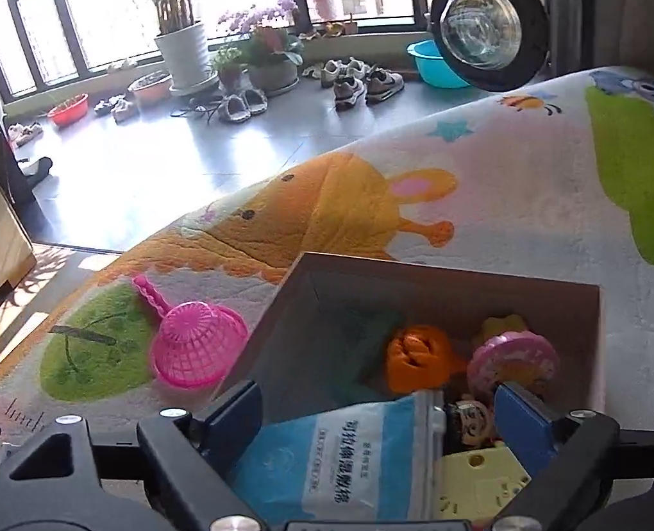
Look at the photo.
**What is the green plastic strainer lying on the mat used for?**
The strainer is pink, not green.

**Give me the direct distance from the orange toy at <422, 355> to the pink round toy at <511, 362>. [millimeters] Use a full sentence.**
A straight line from the orange toy at <422, 355> to the pink round toy at <511, 362> would be 52 mm long.

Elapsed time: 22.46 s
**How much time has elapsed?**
22.46 s

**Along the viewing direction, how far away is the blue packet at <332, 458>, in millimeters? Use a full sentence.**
The camera is separated from the blue packet at <332, 458> by 220 mm.

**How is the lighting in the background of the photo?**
Bright daylight comes through the windows and glares off the floor.

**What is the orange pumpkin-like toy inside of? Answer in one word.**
Box

